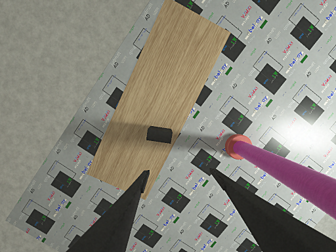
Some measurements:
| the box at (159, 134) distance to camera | 15.8 inches. |
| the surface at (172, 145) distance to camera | 19.4 inches. |
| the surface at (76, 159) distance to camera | 19.4 inches. |
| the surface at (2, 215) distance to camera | 54.0 inches. |
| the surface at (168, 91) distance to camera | 18.5 inches. |
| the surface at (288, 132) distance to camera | 19.5 inches. |
